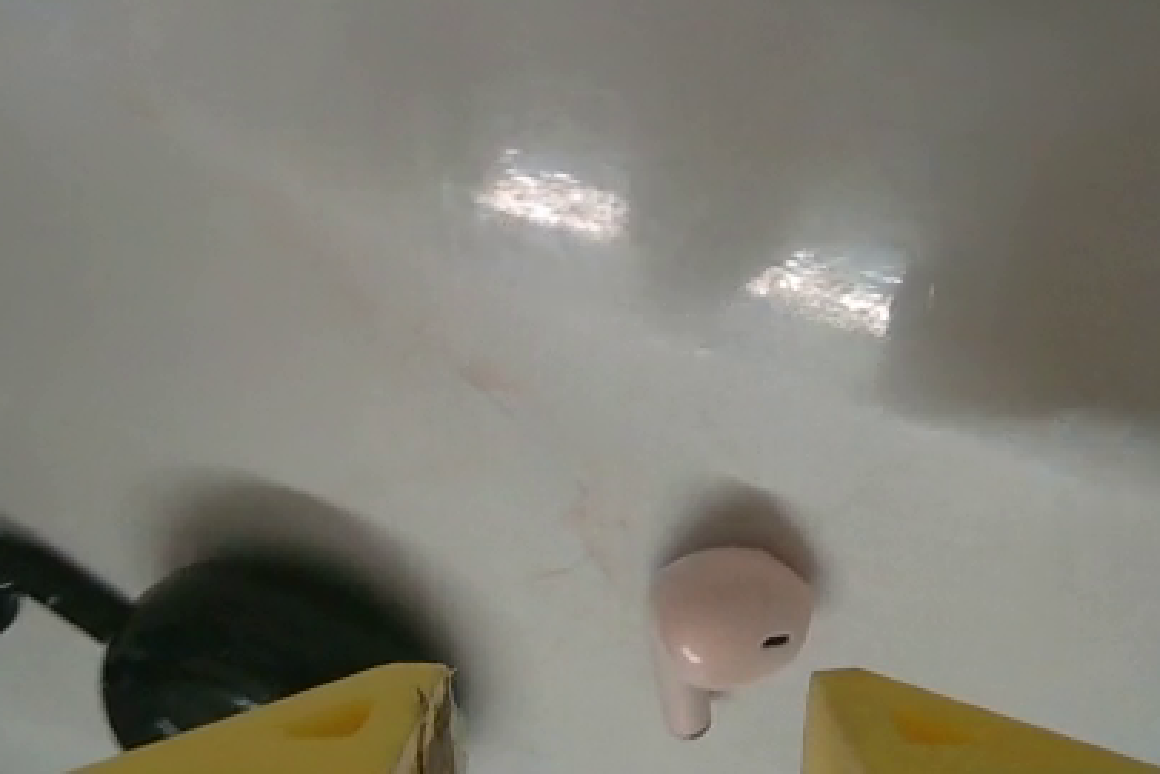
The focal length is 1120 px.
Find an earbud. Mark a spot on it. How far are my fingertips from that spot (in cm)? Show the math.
Where the fingertips would meet: pixel (630, 719), depth ≈ 9.4 cm
Earbud: pixel (730, 609), depth ≈ 11.7 cm
Ahead = object depth − fingertip depth = 11.7 − 9.4 = 2.3 cm
Right of the fingertips ≈ 1.1 cm
Down from the fingertips ≈ -0.3 cm
Straight-line distance = √(ahead² + right² + down²) = √(2.3² + 1.1² + (-0.3)²) = 2.6 cm
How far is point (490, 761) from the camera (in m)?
0.161
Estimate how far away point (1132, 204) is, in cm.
8.8
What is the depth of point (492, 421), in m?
0.123
